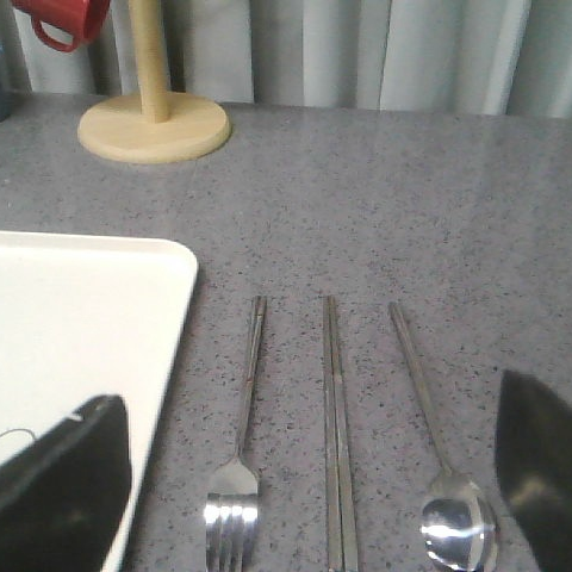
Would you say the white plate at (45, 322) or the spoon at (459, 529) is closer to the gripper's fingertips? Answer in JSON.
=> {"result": "spoon"}
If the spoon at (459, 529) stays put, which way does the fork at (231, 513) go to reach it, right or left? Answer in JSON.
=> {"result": "right"}
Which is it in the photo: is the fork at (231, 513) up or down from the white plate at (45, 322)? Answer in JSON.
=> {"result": "down"}
